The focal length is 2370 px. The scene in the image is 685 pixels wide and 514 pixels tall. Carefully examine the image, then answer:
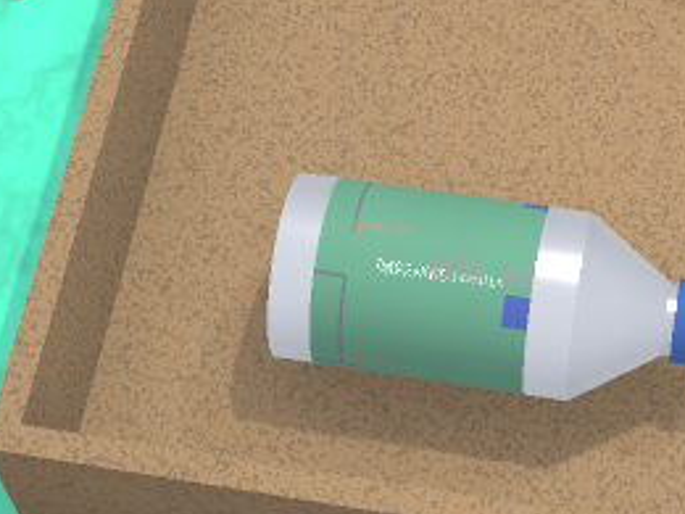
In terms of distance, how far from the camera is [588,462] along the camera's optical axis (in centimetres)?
85.2

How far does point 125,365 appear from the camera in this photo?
88.4cm

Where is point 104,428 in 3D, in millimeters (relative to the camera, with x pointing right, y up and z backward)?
(-87, -63, -873)

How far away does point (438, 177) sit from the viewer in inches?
35.85

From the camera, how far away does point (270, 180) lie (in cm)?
91.6

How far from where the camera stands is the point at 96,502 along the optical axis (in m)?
0.820

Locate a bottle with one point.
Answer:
(472, 291)

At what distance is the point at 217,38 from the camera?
948mm

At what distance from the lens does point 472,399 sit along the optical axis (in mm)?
867

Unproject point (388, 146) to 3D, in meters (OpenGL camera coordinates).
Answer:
(0.018, 0.043, -0.919)

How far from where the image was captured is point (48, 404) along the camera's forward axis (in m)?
0.828
